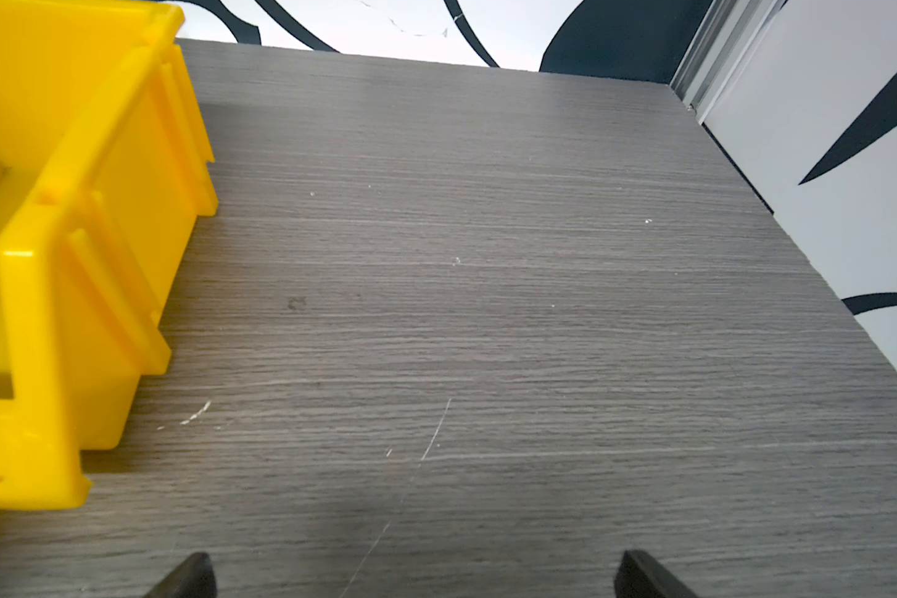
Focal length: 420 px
the bright yellow plastic bin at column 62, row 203 L/R of the jaws ... left
forward reach from the gripper tips to the bright yellow plastic bin (m) ... 0.045
